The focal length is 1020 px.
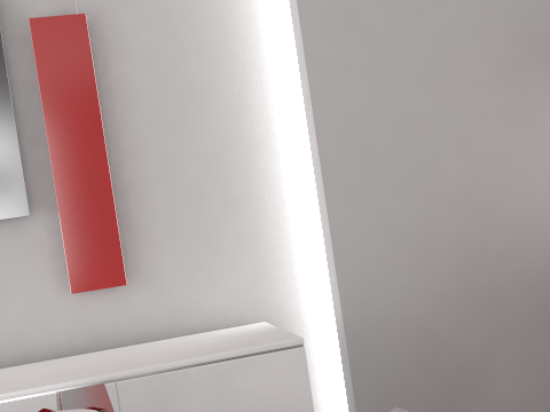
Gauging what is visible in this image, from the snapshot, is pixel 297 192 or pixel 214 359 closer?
pixel 214 359

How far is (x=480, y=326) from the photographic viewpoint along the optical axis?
154 inches

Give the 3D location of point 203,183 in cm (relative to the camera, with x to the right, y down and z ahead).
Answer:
(-27, -8, 390)

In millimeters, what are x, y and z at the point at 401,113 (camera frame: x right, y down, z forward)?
(482, -351, 3850)

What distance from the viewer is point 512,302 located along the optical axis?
12.9ft

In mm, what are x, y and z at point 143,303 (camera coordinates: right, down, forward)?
(-488, 367, 3837)

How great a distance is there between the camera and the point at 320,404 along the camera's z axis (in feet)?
13.0

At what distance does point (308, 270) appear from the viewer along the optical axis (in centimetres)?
397

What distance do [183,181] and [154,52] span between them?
0.50 m

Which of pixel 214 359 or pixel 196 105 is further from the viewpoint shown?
pixel 196 105

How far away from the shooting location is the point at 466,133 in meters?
3.91

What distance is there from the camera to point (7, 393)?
307 cm

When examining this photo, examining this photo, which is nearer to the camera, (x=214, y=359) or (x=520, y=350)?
(x=214, y=359)

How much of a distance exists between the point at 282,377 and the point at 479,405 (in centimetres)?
103

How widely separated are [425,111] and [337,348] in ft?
3.25

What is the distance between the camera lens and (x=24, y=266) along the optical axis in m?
3.75

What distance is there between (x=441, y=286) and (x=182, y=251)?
3.27 ft

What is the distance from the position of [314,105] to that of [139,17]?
74cm

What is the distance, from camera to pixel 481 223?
3.91 metres

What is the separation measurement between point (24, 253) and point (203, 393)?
97cm

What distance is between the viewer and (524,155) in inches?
156
